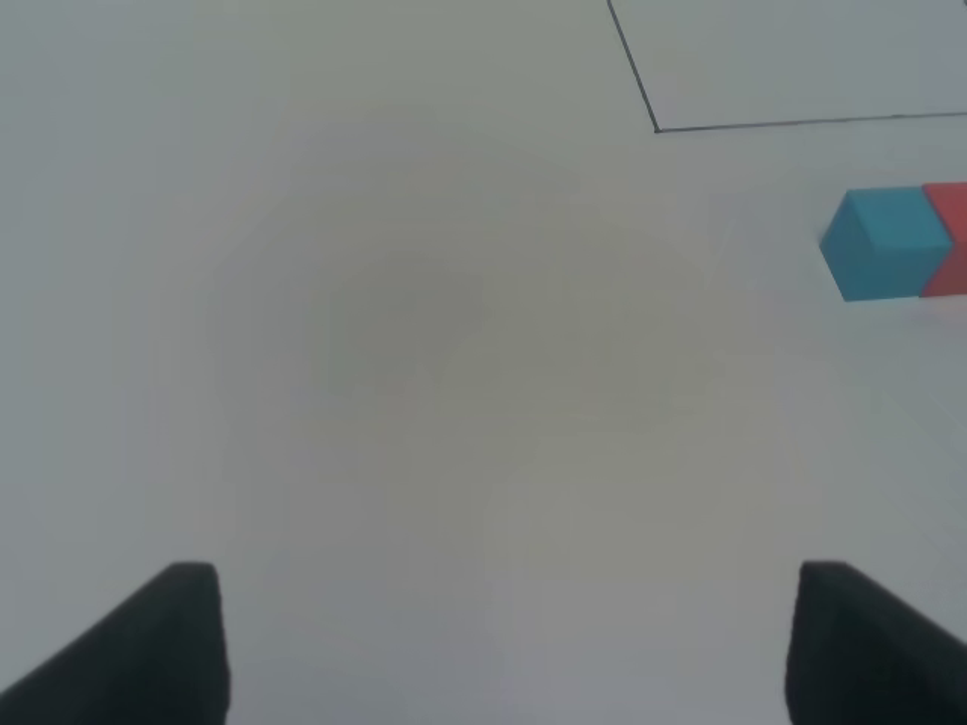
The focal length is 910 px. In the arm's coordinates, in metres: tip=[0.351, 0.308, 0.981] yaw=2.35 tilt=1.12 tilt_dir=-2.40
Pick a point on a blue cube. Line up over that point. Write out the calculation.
Blue cube: at (887, 243)
Going straight down, the gripper lands: below the picture
Error right in the picture: about 0.200 m
Error up in the picture: about 0.271 m
Picture right, in the arm's axes = (cos(yaw), sin(yaw)) = (cos(2.35), sin(2.35)) = (-0.703, 0.711)
Picture up, in the arm's axes = (-sin(yaw), cos(yaw)) = (-0.711, -0.703)
Move = error right * picture right + error up * picture up = 0.200 * (-0.703, 0.711) + 0.271 * (-0.711, -0.703) = (-0.333, -0.048) m
Target = tip + move = (0.351, 0.308) + (-0.333, -0.048) = (0.018, 0.260) m
Distance to move = sqrt((-0.333)^2 + (-0.048)^2) = 0.336 m
Lined up before the move (within 0.02 m)? 0.336 >= 0.02, so no
